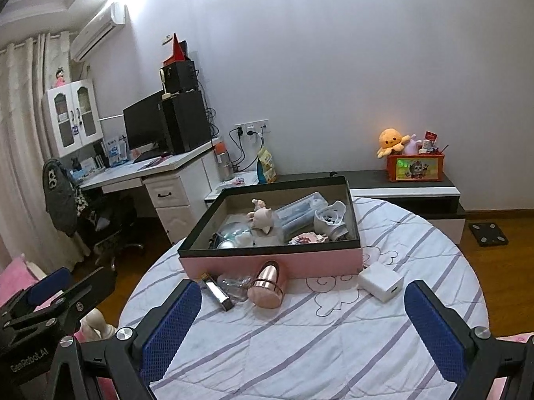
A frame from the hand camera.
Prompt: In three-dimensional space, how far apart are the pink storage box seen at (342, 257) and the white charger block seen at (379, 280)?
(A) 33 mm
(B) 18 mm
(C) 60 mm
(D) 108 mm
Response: (C)

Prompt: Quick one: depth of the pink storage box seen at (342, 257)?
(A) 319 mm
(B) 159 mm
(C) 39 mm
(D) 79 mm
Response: (A)

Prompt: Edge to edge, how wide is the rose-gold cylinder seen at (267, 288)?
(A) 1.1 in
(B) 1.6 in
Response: (B)

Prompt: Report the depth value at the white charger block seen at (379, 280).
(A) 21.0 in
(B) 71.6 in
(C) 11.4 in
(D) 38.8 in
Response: (C)

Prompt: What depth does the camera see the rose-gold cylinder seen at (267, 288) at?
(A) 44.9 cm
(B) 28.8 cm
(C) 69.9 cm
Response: (B)

